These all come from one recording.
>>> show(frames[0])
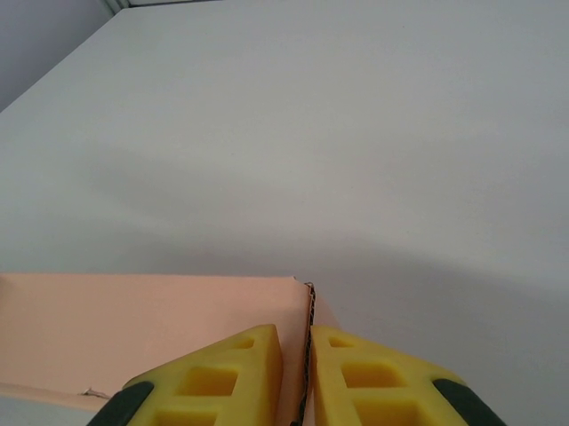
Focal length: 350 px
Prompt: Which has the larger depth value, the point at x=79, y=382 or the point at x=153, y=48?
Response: The point at x=153, y=48

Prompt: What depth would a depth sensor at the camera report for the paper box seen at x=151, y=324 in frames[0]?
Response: 11.3 centimeters

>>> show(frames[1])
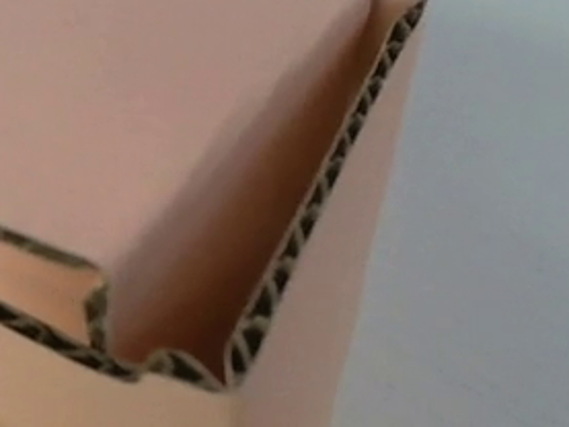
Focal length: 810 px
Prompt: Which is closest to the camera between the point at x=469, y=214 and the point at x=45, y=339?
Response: The point at x=45, y=339

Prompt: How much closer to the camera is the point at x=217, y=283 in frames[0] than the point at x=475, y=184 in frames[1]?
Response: 9.1 centimeters

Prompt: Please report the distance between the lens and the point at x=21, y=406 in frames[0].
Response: 20.8 centimeters

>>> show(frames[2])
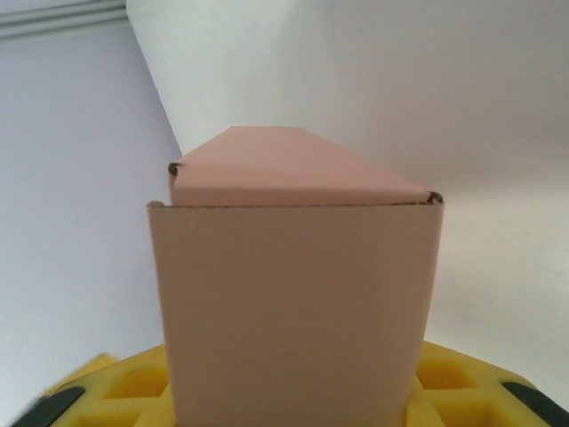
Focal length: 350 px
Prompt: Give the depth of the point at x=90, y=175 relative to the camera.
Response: 64.9 centimeters

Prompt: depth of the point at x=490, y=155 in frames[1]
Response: 20.6 centimeters

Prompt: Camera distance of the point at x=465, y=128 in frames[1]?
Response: 20.9 centimeters

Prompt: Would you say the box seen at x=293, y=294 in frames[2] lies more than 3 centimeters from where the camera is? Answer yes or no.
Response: Yes

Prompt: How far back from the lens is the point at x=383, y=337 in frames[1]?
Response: 18.6 centimeters

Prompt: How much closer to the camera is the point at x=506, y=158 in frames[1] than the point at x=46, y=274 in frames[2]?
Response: 42.4 centimeters

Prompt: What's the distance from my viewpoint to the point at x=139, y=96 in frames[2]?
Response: 67.6 centimeters

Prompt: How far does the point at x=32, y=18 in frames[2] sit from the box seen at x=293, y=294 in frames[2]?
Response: 76.5 centimeters

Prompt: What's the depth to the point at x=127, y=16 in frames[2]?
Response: 63.5 centimeters

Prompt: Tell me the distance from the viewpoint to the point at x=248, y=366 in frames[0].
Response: 7.0 centimeters

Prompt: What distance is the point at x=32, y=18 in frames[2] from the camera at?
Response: 58.4 centimeters

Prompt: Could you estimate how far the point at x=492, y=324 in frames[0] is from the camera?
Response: 16.4 centimeters

